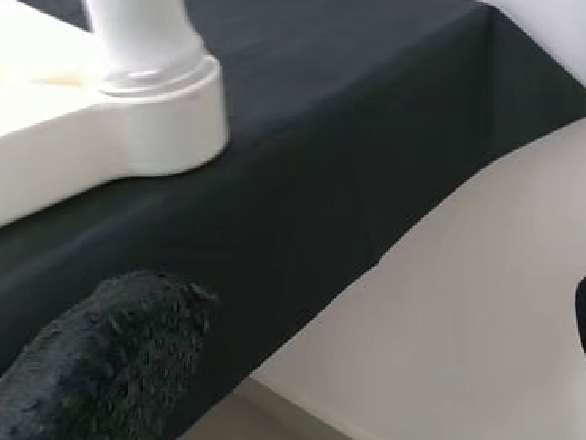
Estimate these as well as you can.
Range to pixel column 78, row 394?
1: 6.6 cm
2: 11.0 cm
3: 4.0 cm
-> 1
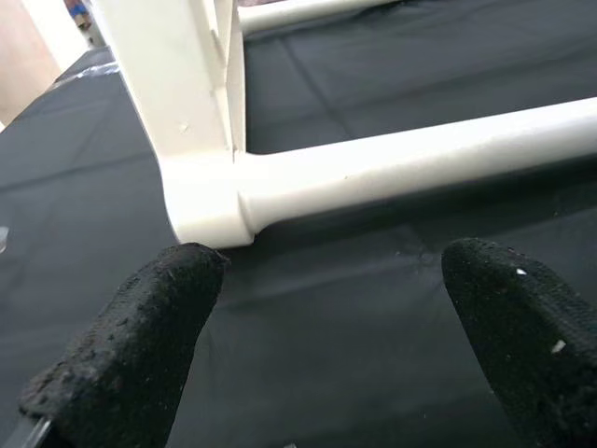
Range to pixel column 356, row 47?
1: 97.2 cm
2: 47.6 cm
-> 2
